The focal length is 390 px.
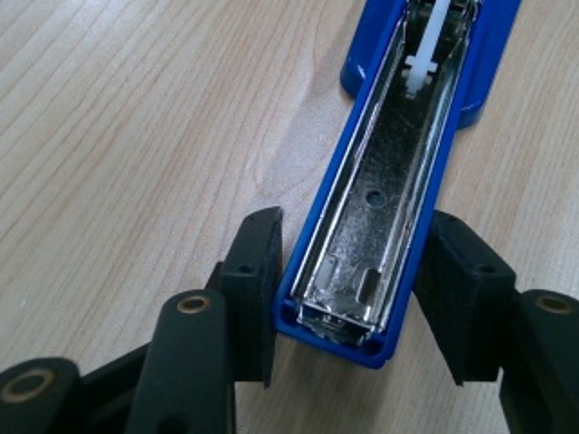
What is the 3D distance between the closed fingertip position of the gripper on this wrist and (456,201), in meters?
0.042

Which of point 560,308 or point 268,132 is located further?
point 268,132

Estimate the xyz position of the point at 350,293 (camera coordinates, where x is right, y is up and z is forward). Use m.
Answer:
(0.011, -0.014, 0.069)

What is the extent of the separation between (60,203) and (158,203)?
0.032 m

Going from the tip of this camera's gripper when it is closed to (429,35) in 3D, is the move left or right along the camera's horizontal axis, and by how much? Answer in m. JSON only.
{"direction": "right", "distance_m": 0.017}

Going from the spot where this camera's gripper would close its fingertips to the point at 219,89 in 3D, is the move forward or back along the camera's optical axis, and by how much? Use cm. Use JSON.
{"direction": "forward", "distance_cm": 2.8}

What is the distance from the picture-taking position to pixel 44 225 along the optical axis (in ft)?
0.419

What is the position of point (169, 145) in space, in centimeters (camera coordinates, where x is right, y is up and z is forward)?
(-4.1, 2.4, 13.5)

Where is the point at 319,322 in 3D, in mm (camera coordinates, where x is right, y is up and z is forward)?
(5, -19, 69)

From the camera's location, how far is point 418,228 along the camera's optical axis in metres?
0.073

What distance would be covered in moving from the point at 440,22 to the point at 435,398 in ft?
0.316

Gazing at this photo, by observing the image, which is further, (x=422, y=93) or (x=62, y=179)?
(x=62, y=179)

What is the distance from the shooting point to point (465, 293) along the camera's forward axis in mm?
70

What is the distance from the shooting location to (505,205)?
0.122m

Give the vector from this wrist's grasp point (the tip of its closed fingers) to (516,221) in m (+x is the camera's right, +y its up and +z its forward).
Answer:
(0.057, 0.006, 0.008)

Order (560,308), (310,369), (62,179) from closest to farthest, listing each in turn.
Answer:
(560,308) → (310,369) → (62,179)

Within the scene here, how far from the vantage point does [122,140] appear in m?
0.136

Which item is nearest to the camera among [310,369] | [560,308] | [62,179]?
[560,308]

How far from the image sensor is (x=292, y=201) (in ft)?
0.414

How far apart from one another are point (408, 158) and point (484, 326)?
3.5cm

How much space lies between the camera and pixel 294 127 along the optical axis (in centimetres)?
13.5

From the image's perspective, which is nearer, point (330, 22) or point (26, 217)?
point (26, 217)

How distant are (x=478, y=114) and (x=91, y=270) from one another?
13.3 cm

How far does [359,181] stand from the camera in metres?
0.078

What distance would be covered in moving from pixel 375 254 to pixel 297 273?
1.5 centimetres

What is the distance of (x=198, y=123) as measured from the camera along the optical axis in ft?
0.450
